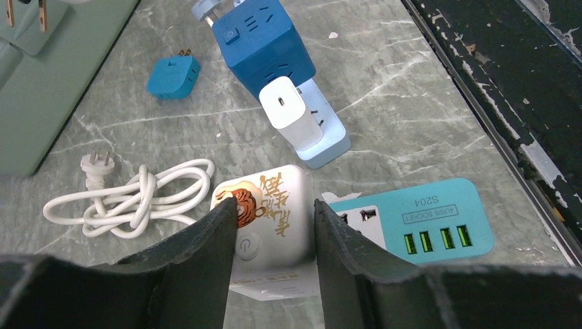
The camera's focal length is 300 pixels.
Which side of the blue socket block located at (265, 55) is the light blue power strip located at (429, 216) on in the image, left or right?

right

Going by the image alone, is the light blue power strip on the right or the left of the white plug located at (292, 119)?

right

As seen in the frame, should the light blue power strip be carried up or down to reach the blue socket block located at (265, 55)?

up

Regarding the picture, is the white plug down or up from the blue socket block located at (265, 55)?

down

